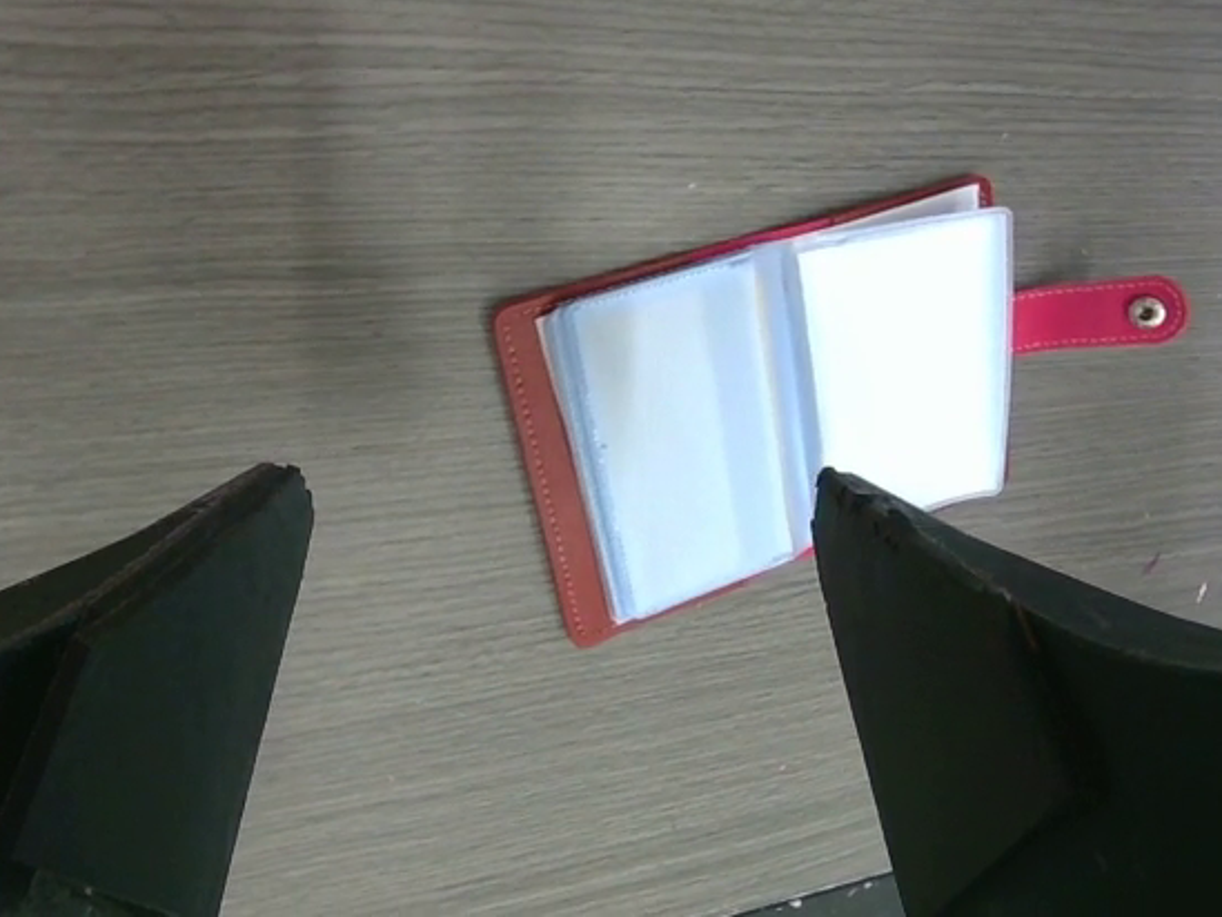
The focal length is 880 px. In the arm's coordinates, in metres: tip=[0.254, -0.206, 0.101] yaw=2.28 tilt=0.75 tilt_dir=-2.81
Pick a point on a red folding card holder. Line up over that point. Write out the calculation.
Red folding card holder: at (1142, 310)
Going straight down, the gripper lands at: (455, 397)
Error right in the picture ~ 0.206 m
Error up in the picture ~ 0.019 m
Picture right, in the arm's axes = (cos(yaw), sin(yaw)) = (cos(2.28), sin(2.28)) = (-0.651, 0.759)
Picture up, in the arm's axes = (-sin(yaw), cos(yaw)) = (-0.759, -0.651)
Move = error right * picture right + error up * picture up = 0.206 * (-0.651, 0.759) + 0.019 * (-0.759, -0.651) = (-0.149, 0.144) m
Goal = tip + move = (0.254, -0.206) + (-0.149, 0.144) = (0.105, -0.062) m
Length of the move = sqrt((-0.149)**2 + 0.144**2) = 0.207 m
Lined up before the move (within 0.02 m)? 0.207 >= 0.02, so no
